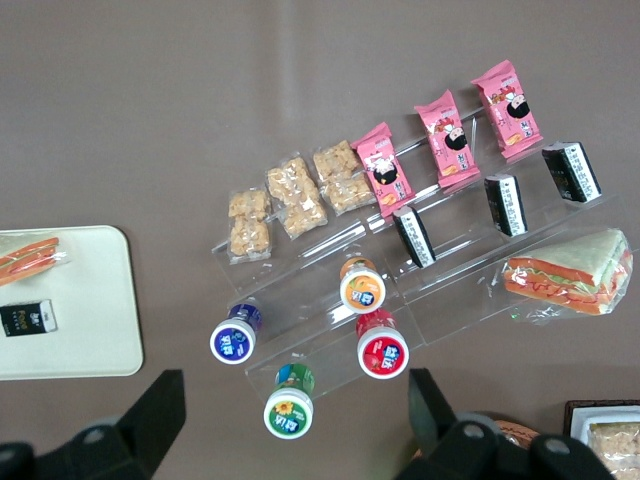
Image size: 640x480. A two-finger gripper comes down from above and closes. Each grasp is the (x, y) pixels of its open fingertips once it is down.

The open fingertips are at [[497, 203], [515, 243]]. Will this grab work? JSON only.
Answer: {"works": false, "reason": "finger_hits_object"}

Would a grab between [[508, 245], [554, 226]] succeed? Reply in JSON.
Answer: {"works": false, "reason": "slips"}

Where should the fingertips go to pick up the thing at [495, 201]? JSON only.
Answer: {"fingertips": [[481, 220], [528, 204]]}

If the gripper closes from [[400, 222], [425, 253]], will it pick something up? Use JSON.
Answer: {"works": false, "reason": "too_narrow"}

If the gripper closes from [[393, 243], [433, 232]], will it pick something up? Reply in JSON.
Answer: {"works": true}

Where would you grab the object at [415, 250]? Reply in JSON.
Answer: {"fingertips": [[394, 242], [430, 228]]}

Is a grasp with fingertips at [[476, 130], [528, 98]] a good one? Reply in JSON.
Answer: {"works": true}

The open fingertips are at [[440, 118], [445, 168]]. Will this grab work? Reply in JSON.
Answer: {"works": false, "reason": "too_narrow"}

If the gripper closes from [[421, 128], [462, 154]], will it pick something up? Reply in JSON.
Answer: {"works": false, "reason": "too_narrow"}

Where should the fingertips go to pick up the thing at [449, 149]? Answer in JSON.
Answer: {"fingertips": [[419, 162], [467, 126]]}

